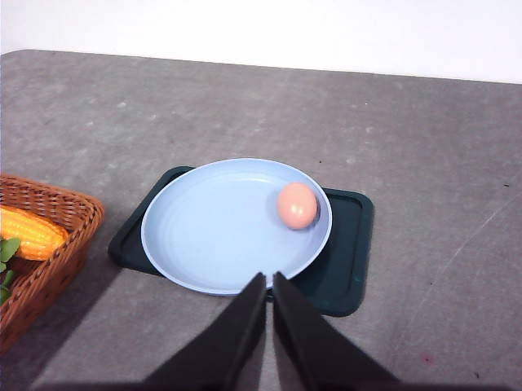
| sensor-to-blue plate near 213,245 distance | 39 centimeters |
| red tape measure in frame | 0 |
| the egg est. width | 4 centimeters |
